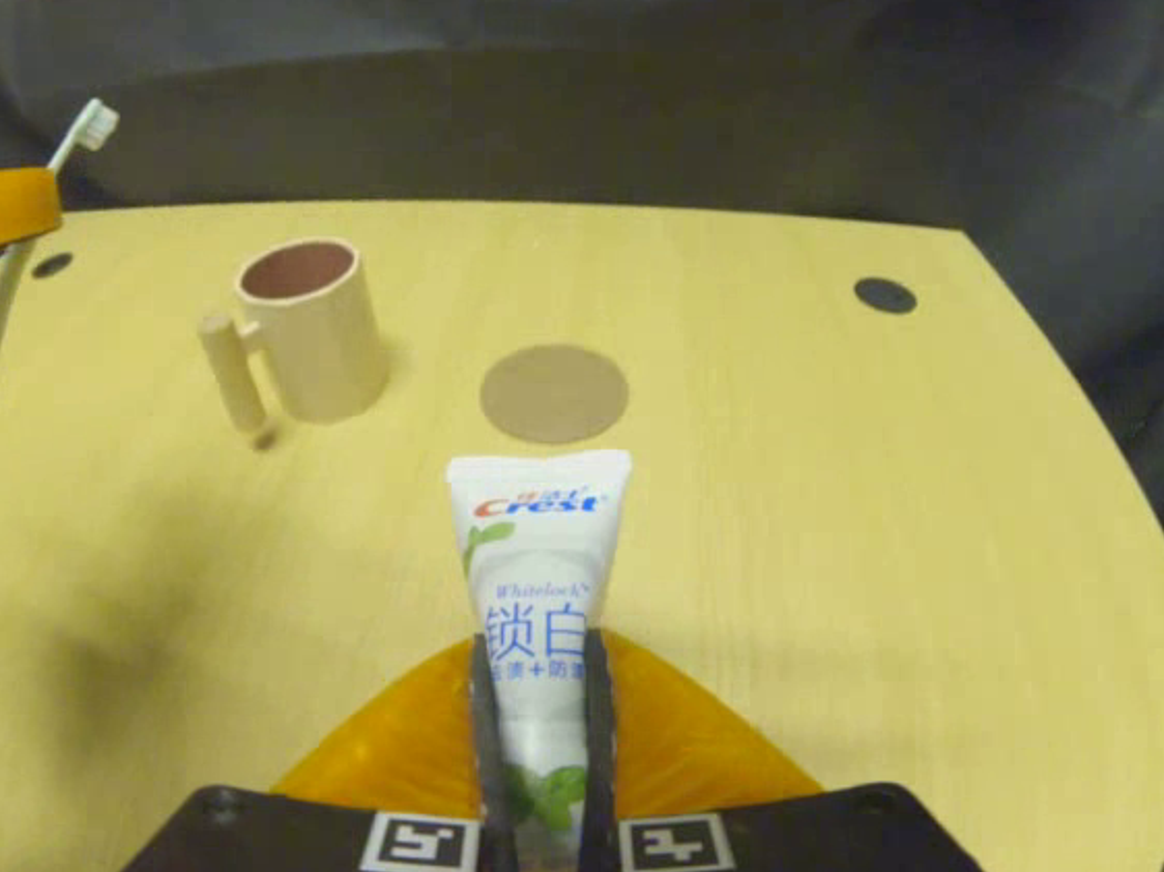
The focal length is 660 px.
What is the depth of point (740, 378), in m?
0.413
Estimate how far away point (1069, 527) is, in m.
0.291
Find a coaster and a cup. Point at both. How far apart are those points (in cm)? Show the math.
Coaster: at (556, 382), depth ≈ 41.3 cm
Cup: at (307, 326), depth ≈ 34.2 cm
Difference across the image ≈ 14.0 cm
Depth difference = 41.3 - 34.2 = 7.1 cm
Straight-line distance = √(difference across the image² + depth difference²) = √(14.0² + 7.1²) = 15.7 cm
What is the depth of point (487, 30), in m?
0.505
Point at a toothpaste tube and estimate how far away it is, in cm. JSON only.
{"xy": [537, 506], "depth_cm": 16.4}
